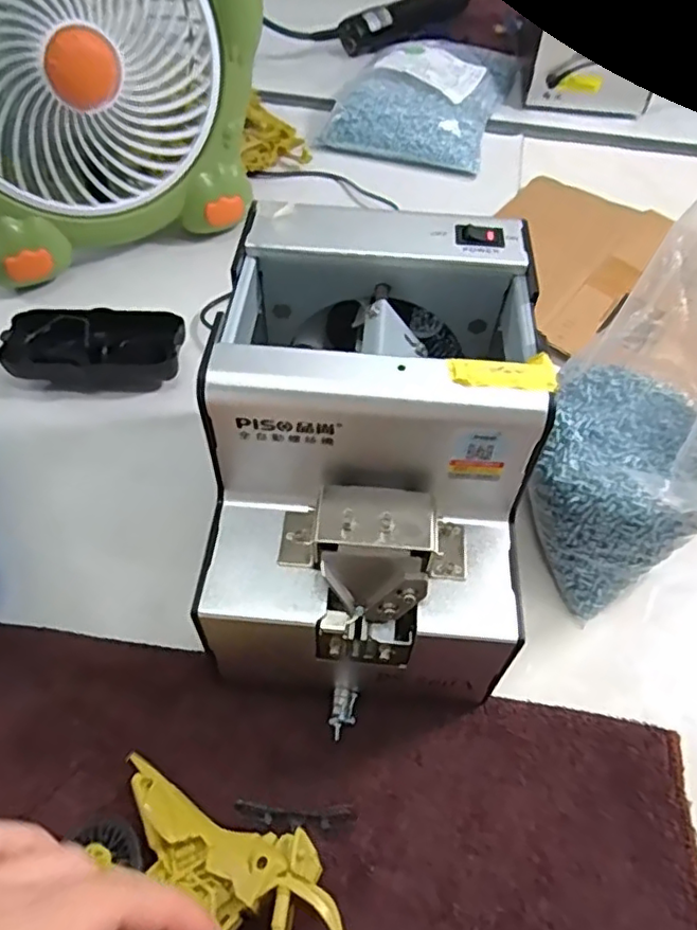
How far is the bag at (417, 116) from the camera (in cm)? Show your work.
Edge pixels: (317, 144), (516, 60)
True size ≈ 21.9 cm
Apparent size = √((516 − 317)² + (144 − 60)²) = 216 px
Focal length ≈ 630 px
Distance = focal length × true size ÷ apparent size = 630 × 21.9 ÷ 216 = 63.9 cm
